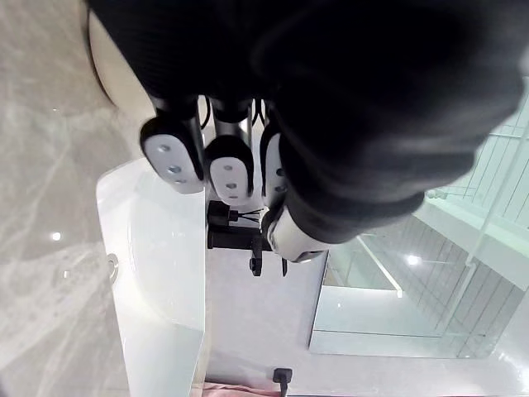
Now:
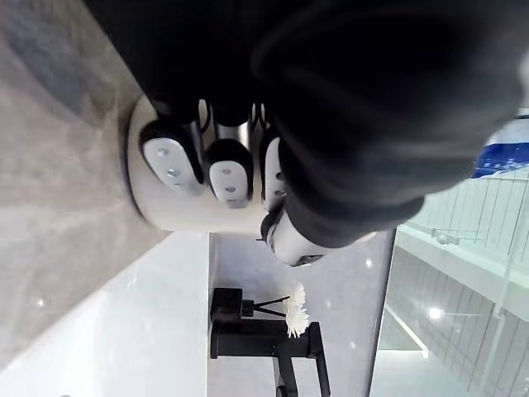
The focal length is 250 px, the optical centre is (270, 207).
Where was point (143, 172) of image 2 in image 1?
hidden
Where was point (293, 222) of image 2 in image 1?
on the gripper
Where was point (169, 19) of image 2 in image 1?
on the gripper
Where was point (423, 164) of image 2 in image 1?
on the gripper
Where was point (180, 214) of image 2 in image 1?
hidden
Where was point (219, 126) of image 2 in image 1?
on the gripper
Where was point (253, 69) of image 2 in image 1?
on the gripper
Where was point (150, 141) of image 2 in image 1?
on the gripper
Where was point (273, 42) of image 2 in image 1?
on the gripper
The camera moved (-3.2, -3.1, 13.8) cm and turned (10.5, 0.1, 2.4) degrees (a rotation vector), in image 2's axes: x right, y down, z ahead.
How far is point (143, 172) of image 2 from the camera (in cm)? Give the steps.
In image 1: hidden, so can't triangulate
Estimated depth ≈ 14.9 cm
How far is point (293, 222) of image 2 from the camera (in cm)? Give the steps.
In image 1: it moves with the camera, so can't triangulate
Estimated depth ≈ 9.8 cm
